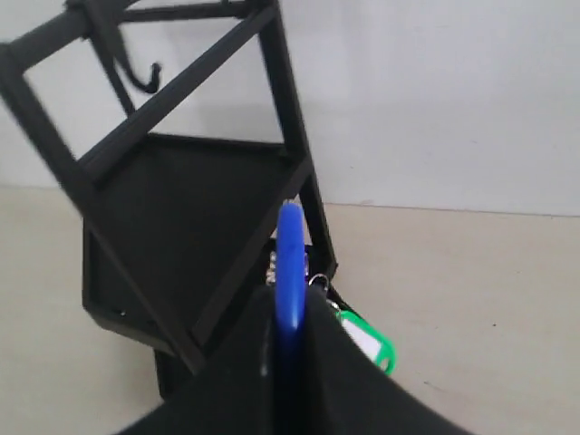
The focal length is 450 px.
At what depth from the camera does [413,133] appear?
524 mm

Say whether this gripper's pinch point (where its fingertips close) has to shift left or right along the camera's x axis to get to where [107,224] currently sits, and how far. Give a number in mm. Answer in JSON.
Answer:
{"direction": "left", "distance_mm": 96}

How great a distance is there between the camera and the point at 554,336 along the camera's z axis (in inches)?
17.28

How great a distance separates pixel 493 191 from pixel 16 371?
2.074ft

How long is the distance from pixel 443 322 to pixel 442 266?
7.6 centimetres

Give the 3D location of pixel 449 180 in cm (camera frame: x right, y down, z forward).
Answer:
(19.9, -2.3, 55.4)

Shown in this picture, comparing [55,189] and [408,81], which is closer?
[408,81]

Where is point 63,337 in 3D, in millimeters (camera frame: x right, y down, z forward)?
(-295, 182, 592)

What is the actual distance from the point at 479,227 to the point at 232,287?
1.160ft

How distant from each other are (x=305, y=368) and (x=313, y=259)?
479 millimetres

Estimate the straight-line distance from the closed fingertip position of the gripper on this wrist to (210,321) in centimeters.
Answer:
23.1

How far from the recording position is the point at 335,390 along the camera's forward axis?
0.232ft

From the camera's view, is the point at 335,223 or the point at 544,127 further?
the point at 335,223

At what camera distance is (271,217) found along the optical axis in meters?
0.40

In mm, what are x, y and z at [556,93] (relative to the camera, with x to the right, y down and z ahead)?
(261, -102, 439)

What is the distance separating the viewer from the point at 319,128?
22.26 inches

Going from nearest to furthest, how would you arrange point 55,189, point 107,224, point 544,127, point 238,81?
point 107,224 < point 544,127 < point 238,81 < point 55,189

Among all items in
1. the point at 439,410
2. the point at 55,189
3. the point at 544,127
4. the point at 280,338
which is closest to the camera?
the point at 280,338

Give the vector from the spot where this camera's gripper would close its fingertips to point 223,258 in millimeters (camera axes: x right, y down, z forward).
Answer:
(-53, 17, 248)

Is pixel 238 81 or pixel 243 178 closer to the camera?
pixel 243 178

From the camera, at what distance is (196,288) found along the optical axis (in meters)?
0.35

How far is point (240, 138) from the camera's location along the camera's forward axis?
2.034 ft

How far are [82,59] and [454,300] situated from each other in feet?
1.87

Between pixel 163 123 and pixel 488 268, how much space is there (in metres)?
0.47

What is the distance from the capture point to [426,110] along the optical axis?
1.630 feet

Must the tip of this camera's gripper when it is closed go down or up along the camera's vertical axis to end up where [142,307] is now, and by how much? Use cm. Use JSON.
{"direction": "down", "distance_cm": 5.3}

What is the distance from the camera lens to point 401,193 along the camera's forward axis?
0.59m
